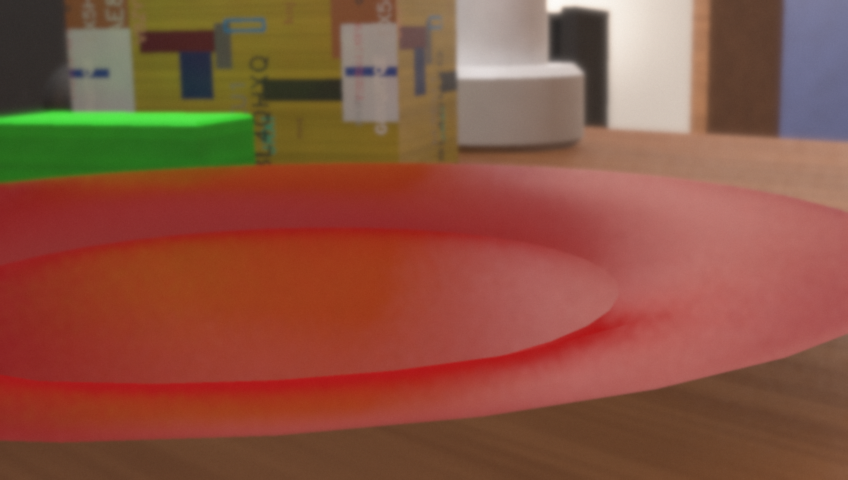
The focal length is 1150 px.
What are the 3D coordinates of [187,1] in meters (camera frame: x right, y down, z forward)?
(-0.079, -0.079, 0.383)

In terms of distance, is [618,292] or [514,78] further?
[514,78]

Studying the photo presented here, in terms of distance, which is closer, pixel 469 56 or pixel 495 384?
pixel 495 384

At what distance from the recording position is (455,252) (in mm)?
244

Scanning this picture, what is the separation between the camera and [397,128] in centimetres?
36.8

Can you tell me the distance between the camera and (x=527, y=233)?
25.8 cm

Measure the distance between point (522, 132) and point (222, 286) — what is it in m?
0.272

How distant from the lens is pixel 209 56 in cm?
38.4

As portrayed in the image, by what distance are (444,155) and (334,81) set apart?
0.062 metres

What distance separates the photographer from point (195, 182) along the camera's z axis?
0.302 m

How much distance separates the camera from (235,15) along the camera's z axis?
0.378 meters

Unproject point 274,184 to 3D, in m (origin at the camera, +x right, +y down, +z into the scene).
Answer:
(-0.039, -0.015, 0.302)

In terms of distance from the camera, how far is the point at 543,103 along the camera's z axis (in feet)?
1.546

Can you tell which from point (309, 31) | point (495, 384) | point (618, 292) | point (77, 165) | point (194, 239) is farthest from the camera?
point (309, 31)

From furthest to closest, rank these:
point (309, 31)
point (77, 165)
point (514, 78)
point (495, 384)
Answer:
point (514, 78) → point (309, 31) → point (77, 165) → point (495, 384)

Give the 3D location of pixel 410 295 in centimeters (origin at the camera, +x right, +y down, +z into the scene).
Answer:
(-0.2, 1.0, 20.5)

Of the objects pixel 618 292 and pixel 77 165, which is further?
pixel 77 165

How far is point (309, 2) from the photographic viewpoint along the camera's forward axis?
37.0 cm

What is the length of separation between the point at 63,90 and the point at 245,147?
21.4 centimetres

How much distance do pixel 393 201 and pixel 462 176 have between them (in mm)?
24

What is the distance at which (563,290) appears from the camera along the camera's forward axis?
20.6 centimetres

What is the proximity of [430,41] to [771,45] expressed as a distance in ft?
5.622

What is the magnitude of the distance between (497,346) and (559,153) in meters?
0.308
